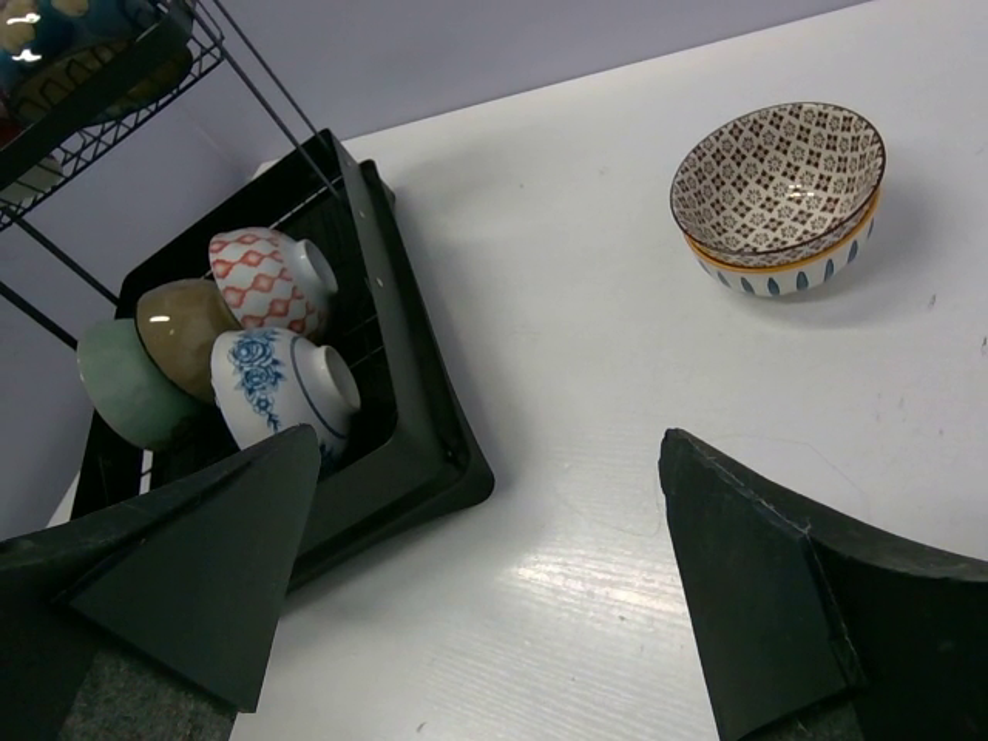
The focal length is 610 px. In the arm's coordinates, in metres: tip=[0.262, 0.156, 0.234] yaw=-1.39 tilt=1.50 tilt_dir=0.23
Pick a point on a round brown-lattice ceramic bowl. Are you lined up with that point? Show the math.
Round brown-lattice ceramic bowl: pixel (783, 181)
Spot straight below the gripper: (708, 625)
Gap right in the image: about 0.103 m
Gap up in the image: about 0.260 m
Image right, in the arm's axes = (cos(yaw), sin(yaw)) = (cos(-1.39), sin(-1.39)) = (0.180, -0.984)
Image up, in the arm's axes = (-sin(yaw), cos(yaw)) = (0.984, 0.180)
Move = gap right * image right + gap up * image up = 0.103 * (0.180, -0.984) + 0.260 * (0.984, 0.180) = (0.274, -0.055) m
New position = tip + move = (0.262, 0.156) + (0.274, -0.055) = (0.536, 0.101) m
Length of the move = sqrt(0.274^2 + (-0.055)^2) = 0.279 m
Lined up (within 0.02 m)? 0.279 >= 0.02, so no
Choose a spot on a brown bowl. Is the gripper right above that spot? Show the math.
Brown bowl: pixel (182, 315)
Spot straight below the gripper: (708, 625)
Gap right in the image: about -0.317 m
Gap up in the image: about 0.221 m
Image right, in the arm's axes = (cos(yaw), sin(yaw)) = (cos(-1.39), sin(-1.39)) = (0.180, -0.984)
Image up, in the arm's axes = (-sin(yaw), cos(yaw)) = (0.984, 0.180)
Move = gap right * image right + gap up * image up = -0.317 * (0.180, -0.984) + 0.221 * (0.984, 0.180) = (0.160, 0.352) m
New position = tip + move = (0.262, 0.156) + (0.160, 0.352) = (0.422, 0.508) m
Length of the move = sqrt(0.160^2 + 0.352^2) = 0.387 m
Lined up (within 0.02 m)? 0.387 >= 0.02, so no
